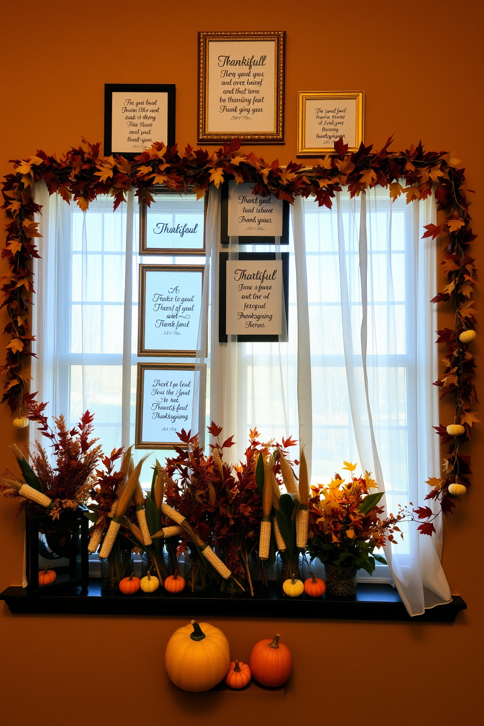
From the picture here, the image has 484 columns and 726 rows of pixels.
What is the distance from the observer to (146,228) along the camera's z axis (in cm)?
216

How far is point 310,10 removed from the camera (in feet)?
7.02

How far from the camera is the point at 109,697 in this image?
203 cm

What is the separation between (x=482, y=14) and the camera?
6.91 feet

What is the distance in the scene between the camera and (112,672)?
2.03 metres

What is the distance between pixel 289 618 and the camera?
2014 millimetres

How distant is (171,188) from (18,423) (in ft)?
3.86

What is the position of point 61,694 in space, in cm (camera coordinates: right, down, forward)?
(-74, 136, 204)

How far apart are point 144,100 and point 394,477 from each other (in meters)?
1.94

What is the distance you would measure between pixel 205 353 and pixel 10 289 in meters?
0.87

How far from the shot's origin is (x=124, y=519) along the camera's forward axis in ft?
6.51

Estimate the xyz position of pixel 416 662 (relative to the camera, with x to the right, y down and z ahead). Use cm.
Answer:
(71, 122, 203)

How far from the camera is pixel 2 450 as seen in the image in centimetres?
217

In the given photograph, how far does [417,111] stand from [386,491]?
1.62m

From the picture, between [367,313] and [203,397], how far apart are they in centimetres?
78

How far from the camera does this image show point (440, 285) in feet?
6.95

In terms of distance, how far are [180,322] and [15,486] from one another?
93cm

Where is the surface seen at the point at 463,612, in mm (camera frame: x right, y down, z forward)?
(916, 1031, 2055)
